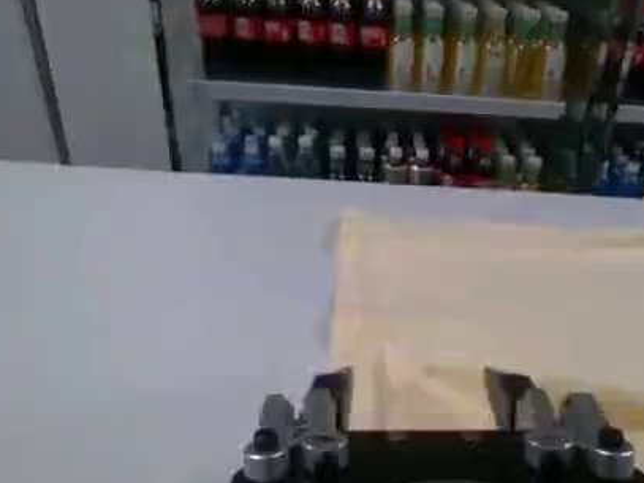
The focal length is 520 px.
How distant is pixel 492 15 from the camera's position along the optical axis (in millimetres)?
1167

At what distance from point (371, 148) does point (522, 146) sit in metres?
0.416

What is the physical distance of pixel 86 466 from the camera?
0.248 m

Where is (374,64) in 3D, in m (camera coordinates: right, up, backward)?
(0.127, 0.420, -1.244)

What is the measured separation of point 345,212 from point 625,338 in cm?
26.0

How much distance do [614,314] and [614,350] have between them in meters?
0.044

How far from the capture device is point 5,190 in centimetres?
51.8

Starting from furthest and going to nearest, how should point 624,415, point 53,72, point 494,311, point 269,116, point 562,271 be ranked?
point 53,72, point 269,116, point 562,271, point 494,311, point 624,415

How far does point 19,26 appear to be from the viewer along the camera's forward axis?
1.850 m

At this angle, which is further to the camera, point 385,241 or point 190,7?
point 190,7

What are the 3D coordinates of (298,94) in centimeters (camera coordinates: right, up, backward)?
(-5.0, 33.7, -122.2)

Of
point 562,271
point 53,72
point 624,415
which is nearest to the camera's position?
point 624,415

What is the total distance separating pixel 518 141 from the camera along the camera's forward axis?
1400 millimetres

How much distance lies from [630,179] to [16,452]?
4.578 feet

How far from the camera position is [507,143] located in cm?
139.8

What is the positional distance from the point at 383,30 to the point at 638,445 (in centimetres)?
111.4

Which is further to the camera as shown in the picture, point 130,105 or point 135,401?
point 130,105

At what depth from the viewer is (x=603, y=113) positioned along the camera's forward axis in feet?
3.669

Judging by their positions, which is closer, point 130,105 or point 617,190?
point 617,190

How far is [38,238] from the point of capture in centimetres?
44.0

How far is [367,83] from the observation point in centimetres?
123.5

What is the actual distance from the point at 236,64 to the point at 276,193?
0.840m

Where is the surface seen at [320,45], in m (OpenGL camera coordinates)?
(0.000, 0.448, -1.214)
